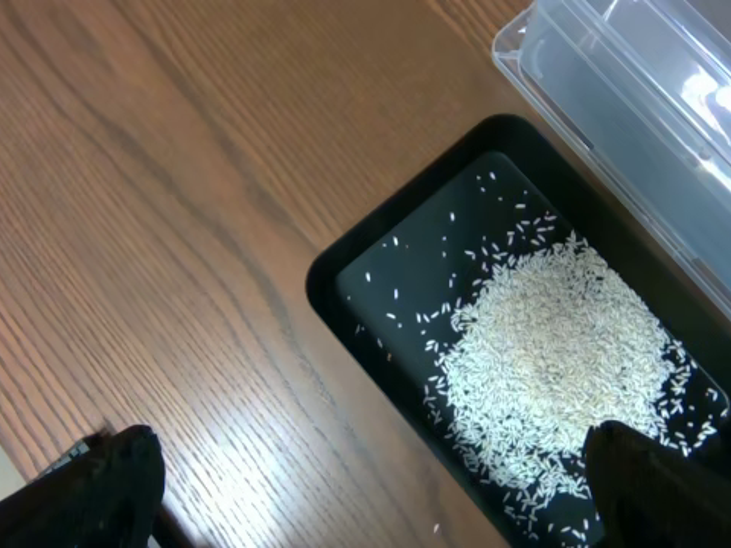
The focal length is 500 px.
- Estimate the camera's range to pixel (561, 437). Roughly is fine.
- 0.33 meters
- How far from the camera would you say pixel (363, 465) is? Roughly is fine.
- 0.33 meters
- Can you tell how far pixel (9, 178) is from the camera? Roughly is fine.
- 0.37 meters
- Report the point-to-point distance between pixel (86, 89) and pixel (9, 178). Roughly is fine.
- 0.09 meters
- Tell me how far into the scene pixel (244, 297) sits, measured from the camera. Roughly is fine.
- 0.35 meters
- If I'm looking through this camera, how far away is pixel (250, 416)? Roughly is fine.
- 0.34 meters
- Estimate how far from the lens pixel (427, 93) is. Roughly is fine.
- 0.37 meters
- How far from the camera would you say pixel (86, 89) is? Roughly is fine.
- 0.38 meters
